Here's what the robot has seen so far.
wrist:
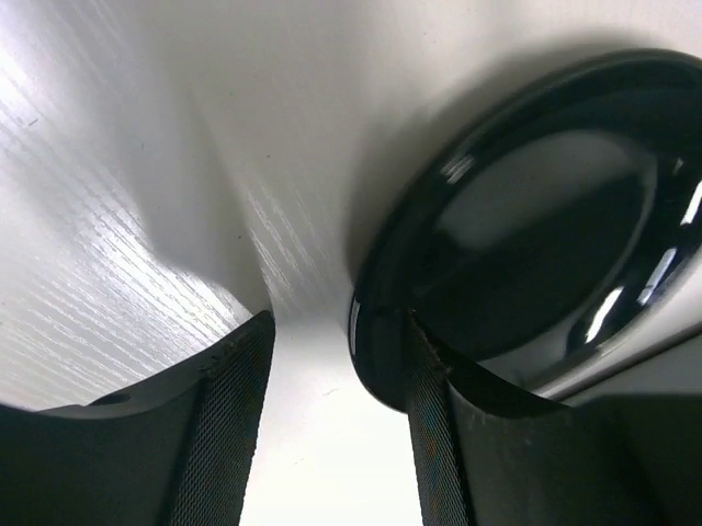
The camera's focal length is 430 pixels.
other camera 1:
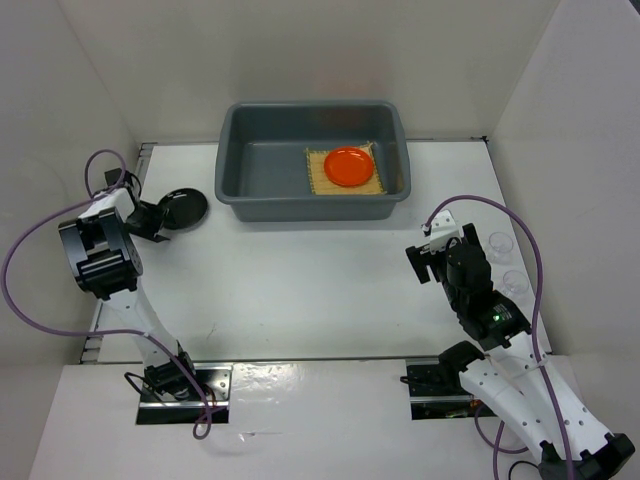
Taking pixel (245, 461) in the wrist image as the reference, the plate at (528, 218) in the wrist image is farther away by 3.3 cm.
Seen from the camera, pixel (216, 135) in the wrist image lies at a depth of 10.2 cm.
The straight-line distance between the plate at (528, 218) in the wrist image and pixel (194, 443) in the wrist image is 11.9 cm.
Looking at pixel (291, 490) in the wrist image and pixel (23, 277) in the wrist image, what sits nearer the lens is pixel (23, 277) in the wrist image.
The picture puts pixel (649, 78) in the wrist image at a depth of 11.8 cm.
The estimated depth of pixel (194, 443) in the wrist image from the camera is 7.5 cm.
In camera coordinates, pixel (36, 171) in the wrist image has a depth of 9.5 cm.
